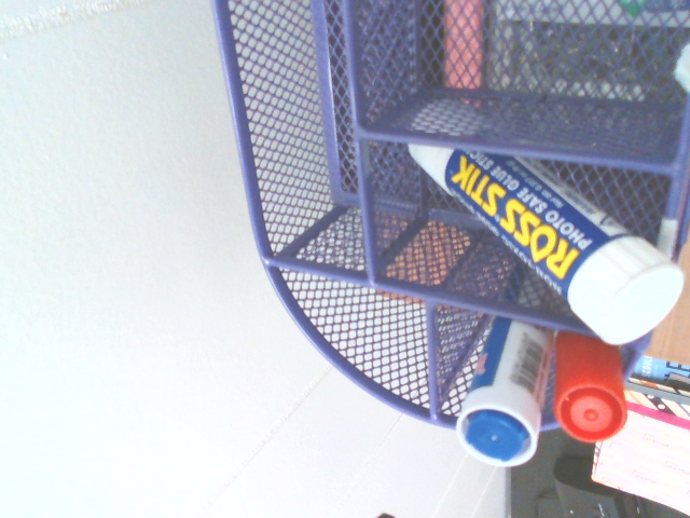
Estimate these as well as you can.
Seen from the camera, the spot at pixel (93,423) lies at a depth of 21 centimetres.
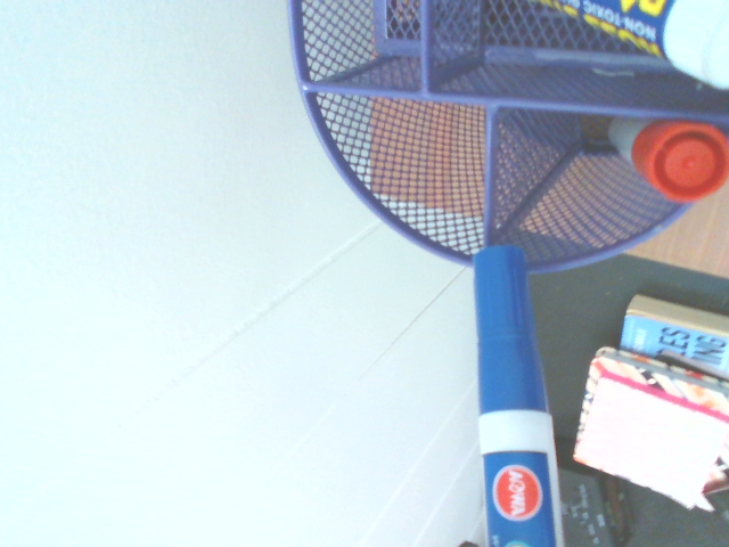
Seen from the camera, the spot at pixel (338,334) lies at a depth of 39 centimetres.
